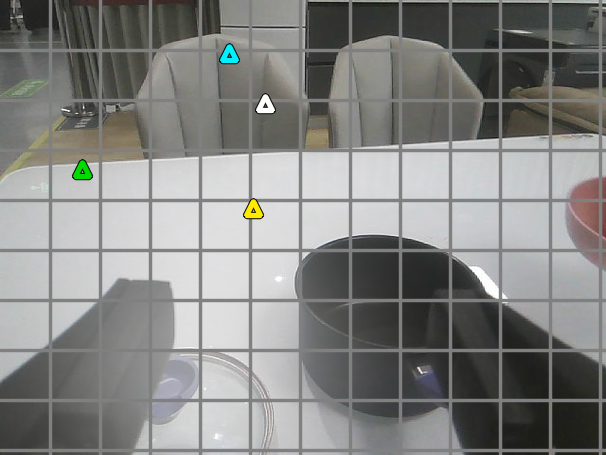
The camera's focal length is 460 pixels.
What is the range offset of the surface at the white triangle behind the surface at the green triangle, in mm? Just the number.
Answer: 499
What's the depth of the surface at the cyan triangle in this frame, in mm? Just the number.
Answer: 1360
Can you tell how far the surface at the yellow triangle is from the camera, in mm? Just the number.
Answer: 737
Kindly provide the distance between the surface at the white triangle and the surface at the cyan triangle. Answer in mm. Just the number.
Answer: 180
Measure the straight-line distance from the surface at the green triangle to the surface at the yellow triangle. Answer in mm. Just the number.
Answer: 355
